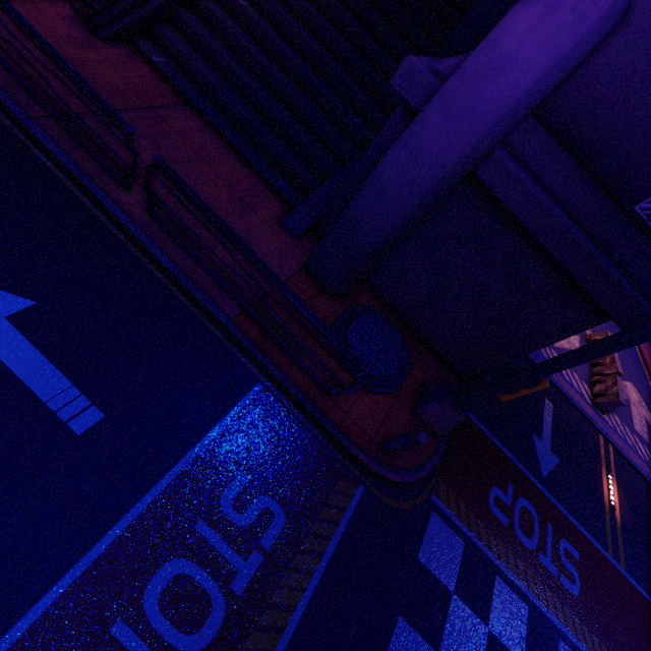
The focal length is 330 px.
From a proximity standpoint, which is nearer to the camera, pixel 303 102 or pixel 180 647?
pixel 180 647

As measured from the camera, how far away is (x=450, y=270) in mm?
7004

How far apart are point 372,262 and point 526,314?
10.9 feet

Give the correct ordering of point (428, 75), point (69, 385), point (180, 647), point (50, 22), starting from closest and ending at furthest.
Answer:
1. point (180, 647)
2. point (69, 385)
3. point (428, 75)
4. point (50, 22)

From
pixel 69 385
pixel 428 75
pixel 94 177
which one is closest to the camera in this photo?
pixel 69 385

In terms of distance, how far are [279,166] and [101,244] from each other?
478 cm

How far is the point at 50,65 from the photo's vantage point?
6496mm

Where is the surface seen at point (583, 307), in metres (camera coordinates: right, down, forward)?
(4.81, -0.33, 6.07)

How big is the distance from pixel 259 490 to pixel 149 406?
2085mm

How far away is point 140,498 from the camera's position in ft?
13.8

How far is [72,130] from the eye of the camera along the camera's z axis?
5949mm

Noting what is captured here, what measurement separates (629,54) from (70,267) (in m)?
8.69

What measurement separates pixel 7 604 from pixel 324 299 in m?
6.17

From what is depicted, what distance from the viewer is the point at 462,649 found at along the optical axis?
541 centimetres

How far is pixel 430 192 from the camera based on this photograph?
520cm

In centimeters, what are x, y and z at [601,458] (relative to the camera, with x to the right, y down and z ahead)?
(897, 431, 1058)

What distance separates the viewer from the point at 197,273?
19.6 ft

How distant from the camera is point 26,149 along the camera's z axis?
18.5 ft

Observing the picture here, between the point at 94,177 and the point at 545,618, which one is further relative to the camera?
the point at 545,618

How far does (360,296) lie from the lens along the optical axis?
26.2ft

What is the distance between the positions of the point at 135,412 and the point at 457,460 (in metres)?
6.53

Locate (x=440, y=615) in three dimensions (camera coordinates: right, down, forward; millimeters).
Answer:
(1947, 4897, 5488)

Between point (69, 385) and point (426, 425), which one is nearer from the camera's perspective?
point (69, 385)
